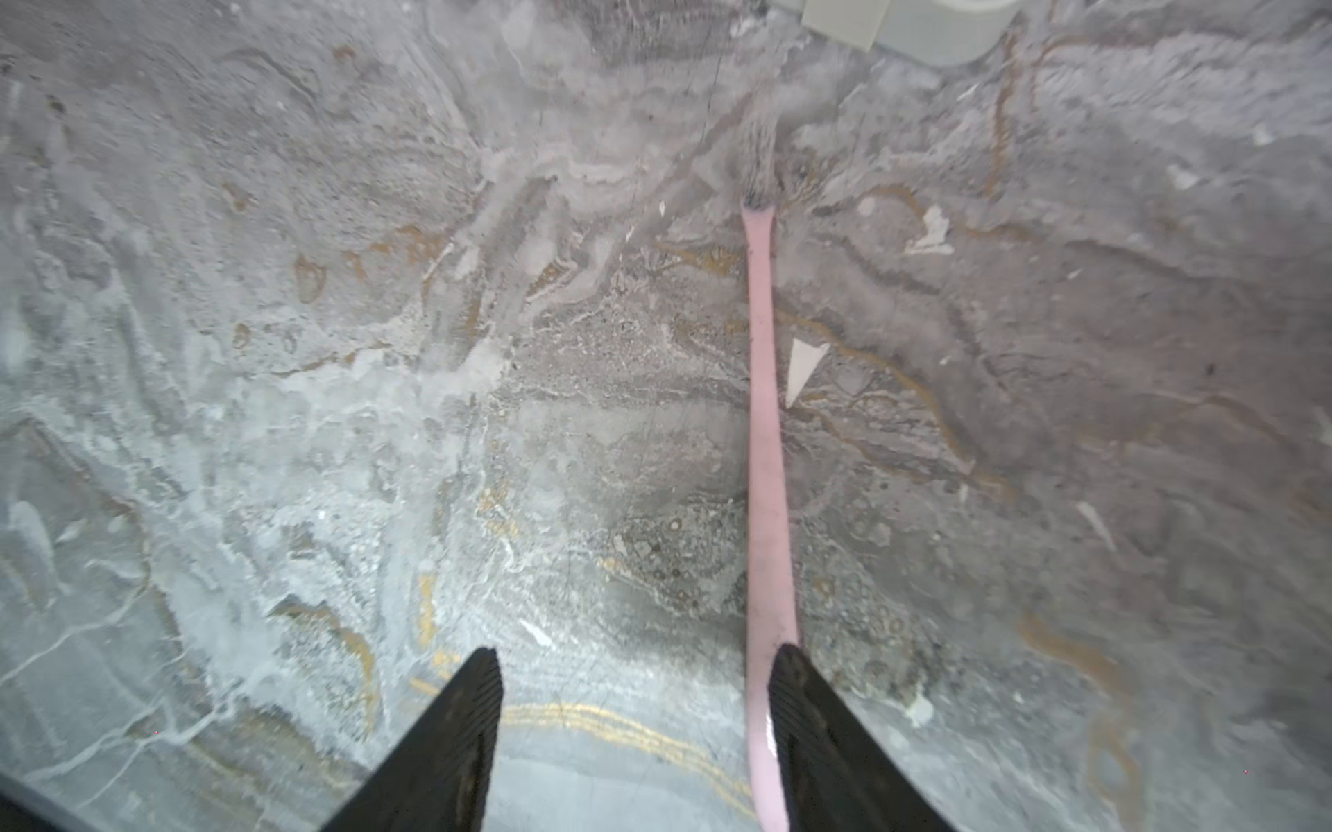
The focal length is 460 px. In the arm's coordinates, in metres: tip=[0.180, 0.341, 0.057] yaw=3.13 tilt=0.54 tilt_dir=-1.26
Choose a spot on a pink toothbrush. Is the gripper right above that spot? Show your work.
Pink toothbrush: pixel (763, 431)
Where the gripper would land: (671, 597)
Offset right in the picture ≈ 0.027 m
Offset up in the picture ≈ 0.047 m
Picture right, in the arm's axes = (cos(yaw), sin(yaw)) = (cos(3.13), sin(3.13)) = (-1.000, 0.012)
Picture up, in the arm's axes = (-sin(yaw), cos(yaw)) = (-0.012, -1.000)
Move = offset right × picture right + offset up × picture up = 0.027 × (-1.000, 0.012) + 0.047 × (-0.012, -1.000) = (-0.028, -0.047) m
New position = tip + move = (0.180, 0.341) + (-0.028, -0.047) = (0.152, 0.294) m
Length of the move = √((-0.028)² + (-0.047)²) = 0.055 m
Lined up (within 0.02 m)? 0.055 ≥ 0.02, so no
